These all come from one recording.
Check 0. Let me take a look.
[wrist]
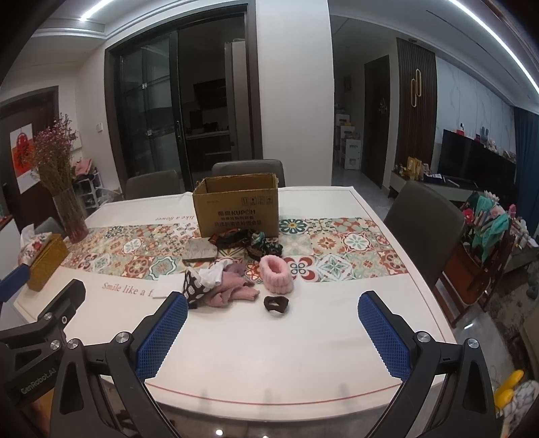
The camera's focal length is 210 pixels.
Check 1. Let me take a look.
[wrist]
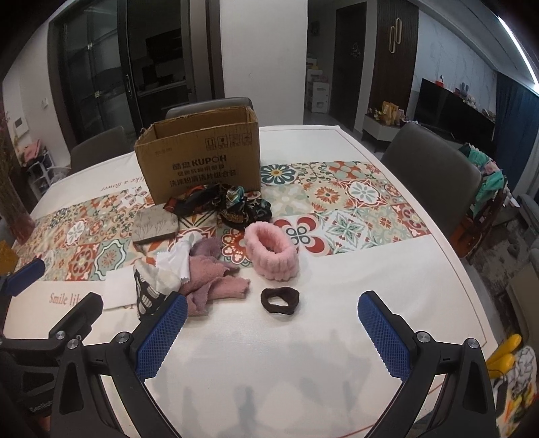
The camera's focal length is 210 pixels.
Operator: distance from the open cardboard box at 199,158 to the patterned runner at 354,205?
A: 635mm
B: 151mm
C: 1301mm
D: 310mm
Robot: D
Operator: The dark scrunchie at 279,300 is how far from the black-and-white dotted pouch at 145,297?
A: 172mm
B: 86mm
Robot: A
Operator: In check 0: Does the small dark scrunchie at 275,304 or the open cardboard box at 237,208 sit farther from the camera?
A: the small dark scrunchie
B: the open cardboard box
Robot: B
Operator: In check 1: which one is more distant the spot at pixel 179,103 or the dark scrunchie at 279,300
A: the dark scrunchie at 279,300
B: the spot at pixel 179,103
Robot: B
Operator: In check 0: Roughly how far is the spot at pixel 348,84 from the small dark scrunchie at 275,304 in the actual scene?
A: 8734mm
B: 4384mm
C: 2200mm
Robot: B
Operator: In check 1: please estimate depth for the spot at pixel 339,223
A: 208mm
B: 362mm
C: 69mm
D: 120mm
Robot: B
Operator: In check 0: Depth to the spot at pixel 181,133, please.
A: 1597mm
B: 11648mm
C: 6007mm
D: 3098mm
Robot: A
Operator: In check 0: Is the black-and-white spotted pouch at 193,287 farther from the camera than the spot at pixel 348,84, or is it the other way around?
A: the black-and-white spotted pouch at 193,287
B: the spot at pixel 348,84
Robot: B
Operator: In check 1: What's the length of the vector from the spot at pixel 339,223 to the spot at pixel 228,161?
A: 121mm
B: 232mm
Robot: B
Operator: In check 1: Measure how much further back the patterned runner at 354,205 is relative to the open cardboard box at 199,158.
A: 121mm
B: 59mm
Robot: B
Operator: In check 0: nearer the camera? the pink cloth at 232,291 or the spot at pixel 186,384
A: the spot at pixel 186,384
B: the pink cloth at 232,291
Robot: A
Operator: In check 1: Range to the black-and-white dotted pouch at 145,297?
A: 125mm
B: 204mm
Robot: B
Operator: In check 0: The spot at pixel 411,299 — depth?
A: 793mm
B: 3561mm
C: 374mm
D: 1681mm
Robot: C
